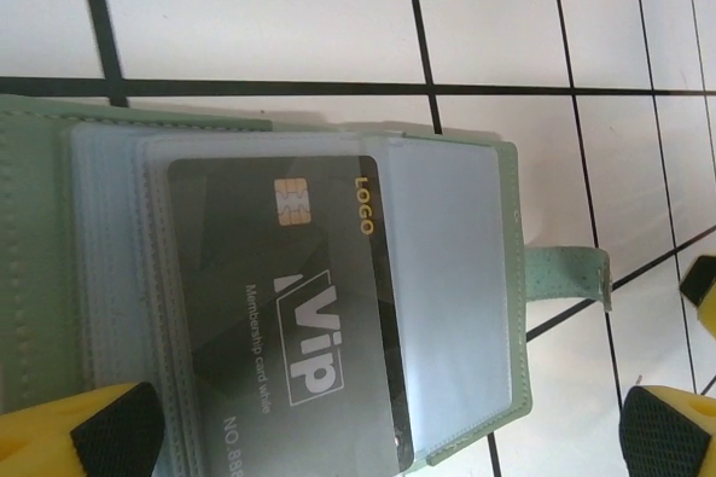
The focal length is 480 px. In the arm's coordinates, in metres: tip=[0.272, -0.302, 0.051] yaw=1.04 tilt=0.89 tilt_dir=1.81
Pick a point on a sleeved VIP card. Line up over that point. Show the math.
Sleeved VIP card: at (291, 315)
Where the gripper would land: (309, 384)
Gap right in the image: about -0.007 m
Gap up in the image: about 0.017 m
Image right, in the arm's axes = (cos(yaw), sin(yaw)) = (cos(1.04), sin(1.04)) = (0.506, 0.862)
Image up, in the arm's axes = (-sin(yaw), cos(yaw)) = (-0.862, 0.506)
Move = gap right * image right + gap up * image up = -0.007 * (0.506, 0.862) + 0.017 * (-0.862, 0.506) = (-0.018, 0.003) m
Goal = tip + move = (0.272, -0.302) + (-0.018, 0.003) = (0.254, -0.299) m
Length of the move = sqrt((-0.018)^2 + 0.003^2) = 0.018 m
Lined up already (within 0.02 m)? 0.018 < 0.02, so yes
